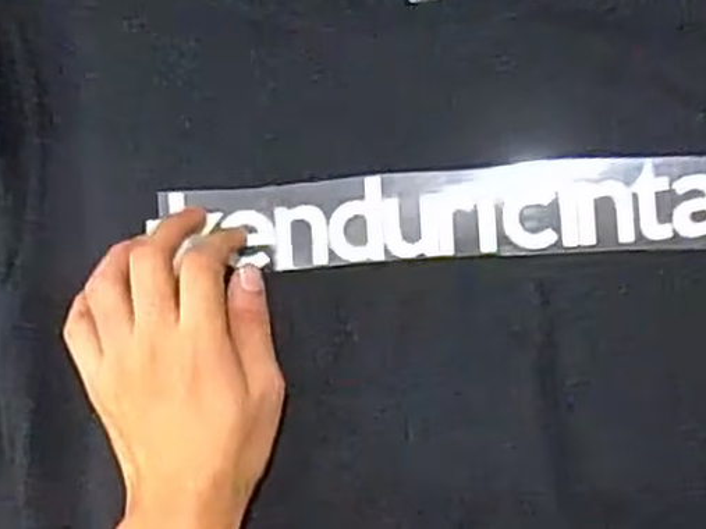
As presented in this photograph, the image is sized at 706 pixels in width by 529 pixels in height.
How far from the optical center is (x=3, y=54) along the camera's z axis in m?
0.525

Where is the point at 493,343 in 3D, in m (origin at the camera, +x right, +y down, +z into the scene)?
(0.074, 0.041, 0.501)

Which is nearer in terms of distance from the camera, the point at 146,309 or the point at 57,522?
the point at 146,309

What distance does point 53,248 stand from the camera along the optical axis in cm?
52.5

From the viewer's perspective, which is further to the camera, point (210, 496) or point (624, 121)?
point (624, 121)

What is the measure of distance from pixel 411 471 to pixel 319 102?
0.209 m

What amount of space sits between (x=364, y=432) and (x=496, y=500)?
7.8 centimetres

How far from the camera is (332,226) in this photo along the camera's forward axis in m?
0.510

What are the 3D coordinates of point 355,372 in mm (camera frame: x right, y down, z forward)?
(2, 58, 515)

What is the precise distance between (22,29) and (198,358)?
0.702ft

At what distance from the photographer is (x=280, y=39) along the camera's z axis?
53.6 centimetres

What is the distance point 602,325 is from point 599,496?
0.088 meters

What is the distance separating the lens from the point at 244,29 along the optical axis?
536 mm

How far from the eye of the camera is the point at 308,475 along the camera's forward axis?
519 mm

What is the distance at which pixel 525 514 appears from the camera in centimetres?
49.2

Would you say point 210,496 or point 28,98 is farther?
point 28,98

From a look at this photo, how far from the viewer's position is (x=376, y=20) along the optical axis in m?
0.532

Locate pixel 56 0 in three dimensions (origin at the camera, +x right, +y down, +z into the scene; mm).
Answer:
(-163, -145, 529)

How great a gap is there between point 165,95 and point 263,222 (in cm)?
9.5

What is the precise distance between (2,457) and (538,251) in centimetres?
30.7

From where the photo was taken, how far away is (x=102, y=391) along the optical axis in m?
0.478
